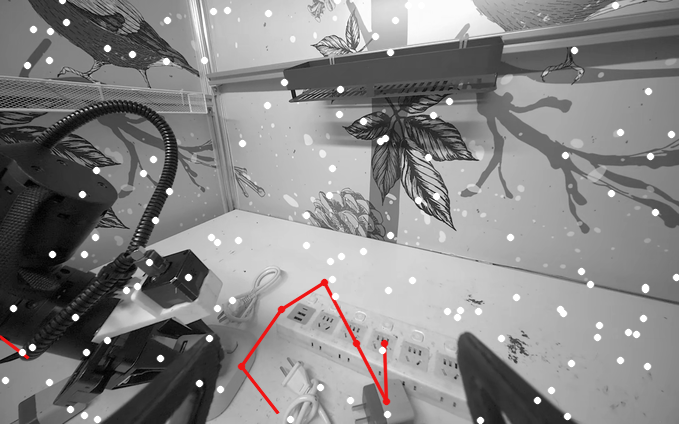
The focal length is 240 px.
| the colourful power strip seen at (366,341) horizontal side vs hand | right |
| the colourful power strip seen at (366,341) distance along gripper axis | 149 millimetres |
